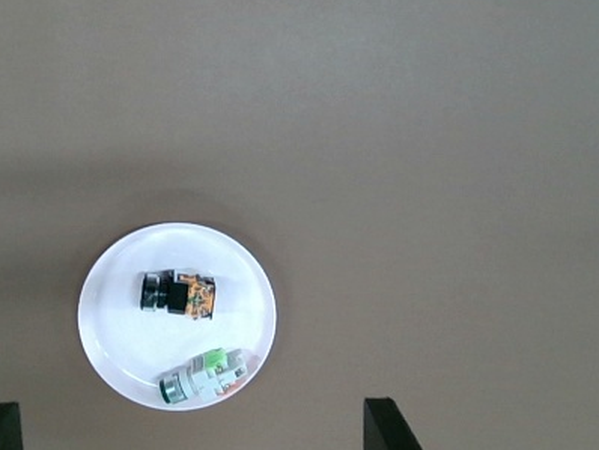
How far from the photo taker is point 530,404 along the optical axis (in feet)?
2.08

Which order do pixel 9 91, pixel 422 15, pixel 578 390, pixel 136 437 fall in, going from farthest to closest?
pixel 578 390 > pixel 136 437 > pixel 422 15 > pixel 9 91

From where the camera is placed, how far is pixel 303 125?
53.5cm

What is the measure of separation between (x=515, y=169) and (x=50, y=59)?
1.450 ft

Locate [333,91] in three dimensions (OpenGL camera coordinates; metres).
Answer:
(0.030, 0.122, -0.533)

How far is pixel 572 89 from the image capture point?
0.57 metres

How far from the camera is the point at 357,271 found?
0.57m

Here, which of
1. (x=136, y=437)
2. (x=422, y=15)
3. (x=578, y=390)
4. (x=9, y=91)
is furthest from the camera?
(x=578, y=390)

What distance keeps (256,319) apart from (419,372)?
0.17m

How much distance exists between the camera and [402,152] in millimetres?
556

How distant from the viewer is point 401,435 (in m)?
0.13

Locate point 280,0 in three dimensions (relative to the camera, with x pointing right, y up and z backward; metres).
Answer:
(-0.017, 0.199, -0.509)

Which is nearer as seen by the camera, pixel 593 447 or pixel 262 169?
pixel 262 169

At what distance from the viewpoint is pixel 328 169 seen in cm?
54.8

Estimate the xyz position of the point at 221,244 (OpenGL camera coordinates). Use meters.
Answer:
(-0.073, -0.018, -0.541)

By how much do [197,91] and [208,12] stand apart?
0.07m

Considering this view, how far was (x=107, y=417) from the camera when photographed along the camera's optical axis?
565 mm

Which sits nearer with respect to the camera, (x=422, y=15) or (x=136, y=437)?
(x=422, y=15)

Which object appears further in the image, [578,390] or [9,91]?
[578,390]

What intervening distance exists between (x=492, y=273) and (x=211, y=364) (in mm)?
287

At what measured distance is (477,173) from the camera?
1.877 feet

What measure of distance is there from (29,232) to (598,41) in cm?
55.6

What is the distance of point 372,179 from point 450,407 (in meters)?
0.25
